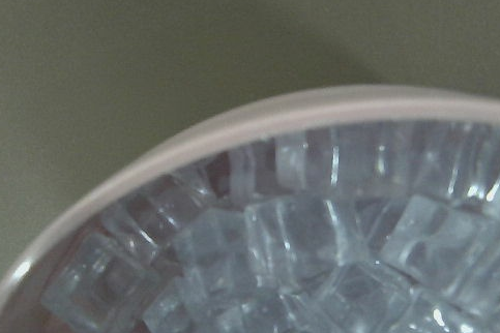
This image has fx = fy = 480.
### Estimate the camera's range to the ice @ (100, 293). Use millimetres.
135 millimetres

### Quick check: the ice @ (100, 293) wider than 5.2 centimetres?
no

